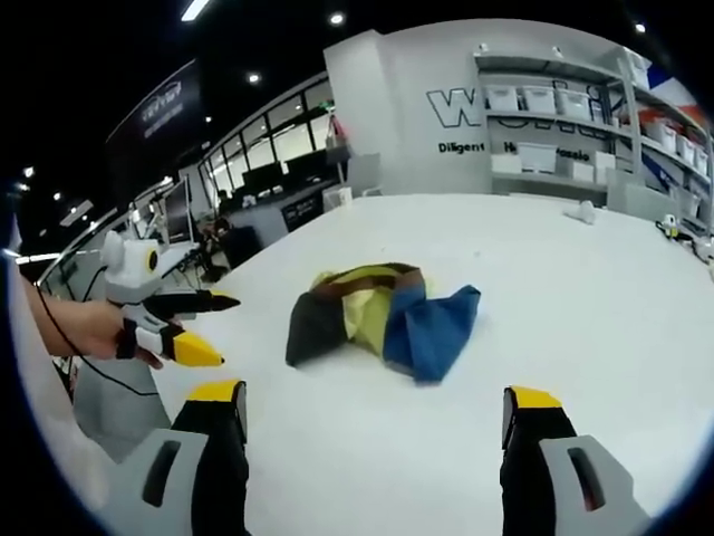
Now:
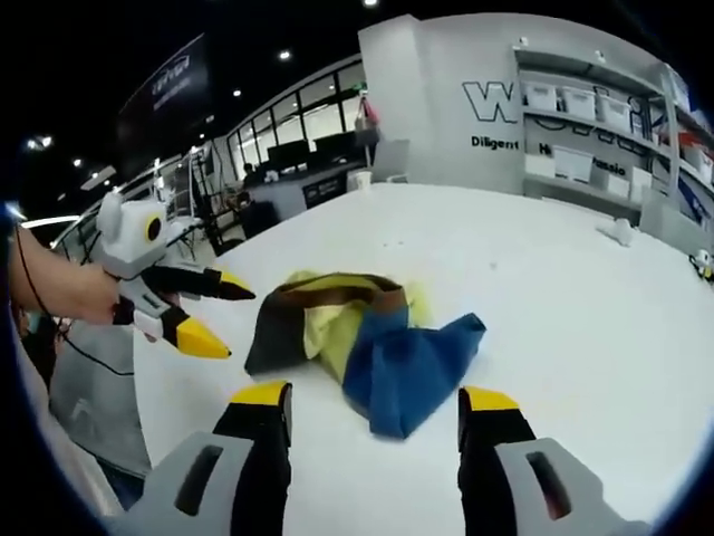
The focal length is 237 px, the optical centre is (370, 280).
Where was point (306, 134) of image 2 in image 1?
[277, 156]
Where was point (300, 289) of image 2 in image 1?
[337, 282]
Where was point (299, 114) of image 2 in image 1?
[268, 136]
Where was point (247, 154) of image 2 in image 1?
[219, 181]
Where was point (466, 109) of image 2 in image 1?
[431, 118]
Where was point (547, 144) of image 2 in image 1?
[511, 142]
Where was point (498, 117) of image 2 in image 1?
[462, 122]
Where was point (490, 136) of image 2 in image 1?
[456, 141]
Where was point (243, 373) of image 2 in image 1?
[285, 365]
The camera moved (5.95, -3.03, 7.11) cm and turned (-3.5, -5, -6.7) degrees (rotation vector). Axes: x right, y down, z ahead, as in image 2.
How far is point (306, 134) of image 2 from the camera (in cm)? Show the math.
Match in image 1: (277, 156)
Lens distortion: too large to triangulate
Depth by eye ~ 374.4 cm
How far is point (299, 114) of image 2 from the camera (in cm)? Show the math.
Match in image 1: (268, 136)
Lens distortion: too large to triangulate
Depth by eye ~ 354.8 cm
